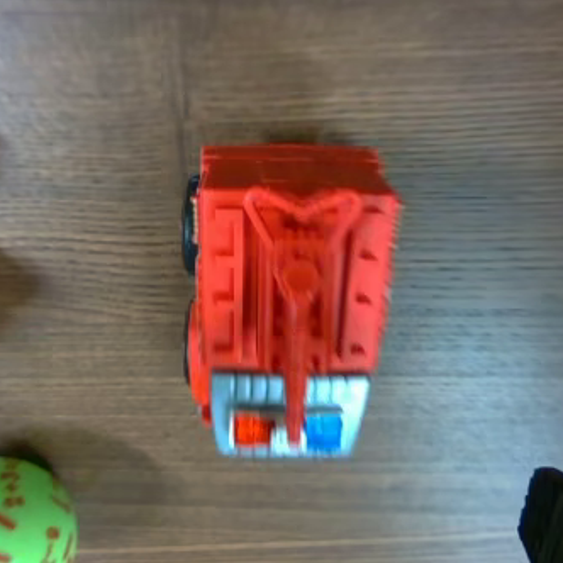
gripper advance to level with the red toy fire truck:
4 cm
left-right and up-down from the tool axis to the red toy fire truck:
Right 1 cm and up 4 cm
